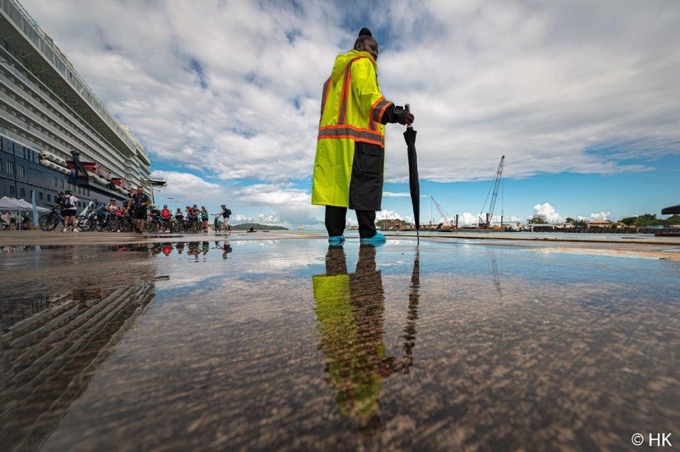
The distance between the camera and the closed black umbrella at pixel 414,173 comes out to 2.73 meters.
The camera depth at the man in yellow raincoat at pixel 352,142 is 2.58 meters.
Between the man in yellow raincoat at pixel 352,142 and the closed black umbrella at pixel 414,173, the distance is 0.53 meters.
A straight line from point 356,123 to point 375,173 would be 0.38 meters long.
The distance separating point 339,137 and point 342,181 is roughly 0.32 meters.
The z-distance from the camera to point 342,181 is 2.58 meters.
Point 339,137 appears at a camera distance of 2.59 meters.
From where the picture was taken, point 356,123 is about 2.62 meters away.
